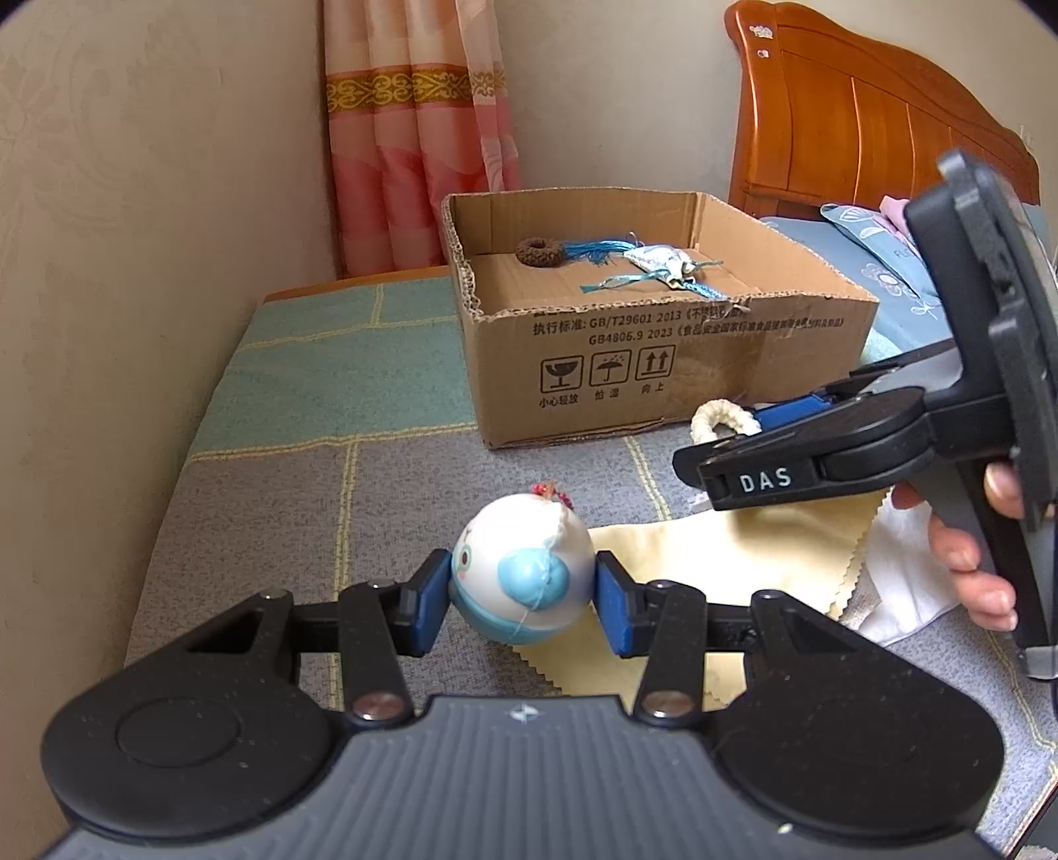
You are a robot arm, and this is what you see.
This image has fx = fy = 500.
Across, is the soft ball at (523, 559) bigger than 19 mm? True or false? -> true
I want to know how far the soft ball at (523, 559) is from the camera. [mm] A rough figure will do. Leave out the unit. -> 122
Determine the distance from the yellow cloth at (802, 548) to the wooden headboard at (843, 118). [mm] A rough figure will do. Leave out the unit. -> 1348
